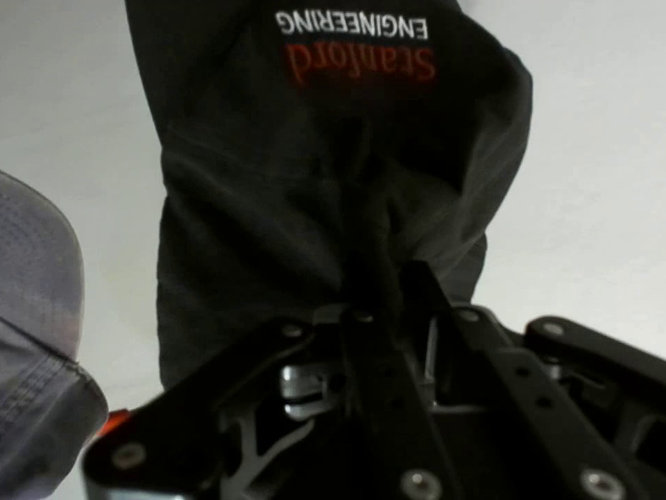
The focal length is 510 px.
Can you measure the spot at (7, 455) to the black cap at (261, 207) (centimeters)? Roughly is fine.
21 cm.

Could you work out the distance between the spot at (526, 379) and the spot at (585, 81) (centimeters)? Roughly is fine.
54 cm.

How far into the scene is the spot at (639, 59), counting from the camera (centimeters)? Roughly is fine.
53 cm.

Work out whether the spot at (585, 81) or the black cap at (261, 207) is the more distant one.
The spot at (585, 81).

